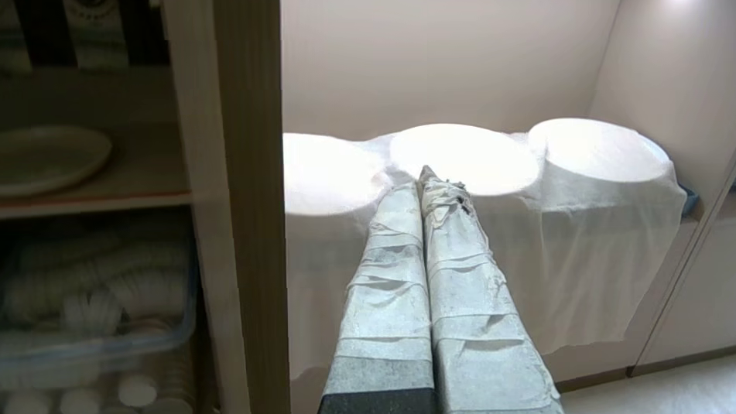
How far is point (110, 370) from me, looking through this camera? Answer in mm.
About 717 mm
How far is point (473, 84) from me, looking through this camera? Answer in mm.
About 991 mm
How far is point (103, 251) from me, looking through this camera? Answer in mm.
About 899 mm
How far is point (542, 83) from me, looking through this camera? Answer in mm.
About 1033 mm
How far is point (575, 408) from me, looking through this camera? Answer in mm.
About 1008 mm
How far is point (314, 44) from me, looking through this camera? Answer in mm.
About 882 mm
